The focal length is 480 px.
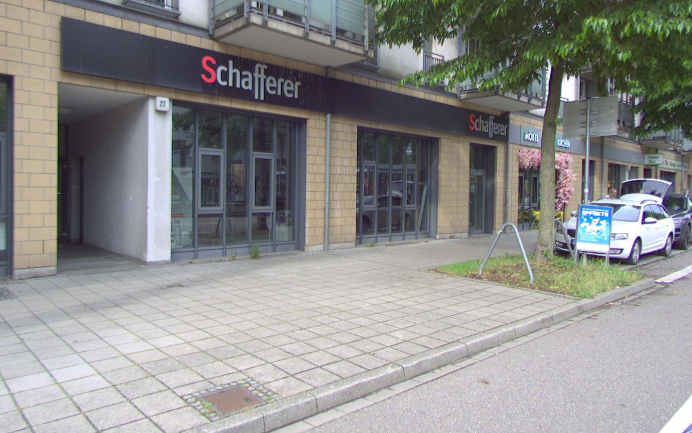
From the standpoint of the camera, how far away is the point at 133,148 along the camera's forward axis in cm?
888

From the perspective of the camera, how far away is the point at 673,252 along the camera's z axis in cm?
1427

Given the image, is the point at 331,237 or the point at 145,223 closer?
the point at 145,223

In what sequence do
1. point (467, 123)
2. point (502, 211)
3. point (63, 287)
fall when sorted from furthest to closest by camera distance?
1. point (502, 211)
2. point (467, 123)
3. point (63, 287)

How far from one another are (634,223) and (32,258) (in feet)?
41.7

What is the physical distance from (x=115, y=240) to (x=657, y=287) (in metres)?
10.2

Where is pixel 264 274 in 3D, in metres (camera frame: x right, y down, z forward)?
(-1.36, 0.93, 7.98)

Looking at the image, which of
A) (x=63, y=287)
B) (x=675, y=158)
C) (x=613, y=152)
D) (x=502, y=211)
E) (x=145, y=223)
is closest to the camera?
(x=63, y=287)

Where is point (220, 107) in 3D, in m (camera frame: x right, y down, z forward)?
(-2.58, -2.16, 9.71)

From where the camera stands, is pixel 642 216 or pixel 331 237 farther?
pixel 642 216

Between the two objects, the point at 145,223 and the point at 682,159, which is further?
the point at 682,159

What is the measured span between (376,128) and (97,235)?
24.6ft

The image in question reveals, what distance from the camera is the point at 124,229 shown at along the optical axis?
365 inches

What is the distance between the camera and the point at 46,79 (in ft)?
23.2

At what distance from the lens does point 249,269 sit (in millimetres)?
8480

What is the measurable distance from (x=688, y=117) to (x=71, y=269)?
23242 millimetres

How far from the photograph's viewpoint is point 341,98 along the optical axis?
37.5ft

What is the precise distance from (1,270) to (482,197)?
48.9 feet

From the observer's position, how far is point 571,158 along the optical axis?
21231mm

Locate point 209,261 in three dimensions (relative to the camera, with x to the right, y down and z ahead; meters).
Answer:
(-2.64, 0.84, 9.18)

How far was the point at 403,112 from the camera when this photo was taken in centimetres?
1325

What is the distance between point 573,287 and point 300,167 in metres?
6.06

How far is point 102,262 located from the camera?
8616 mm
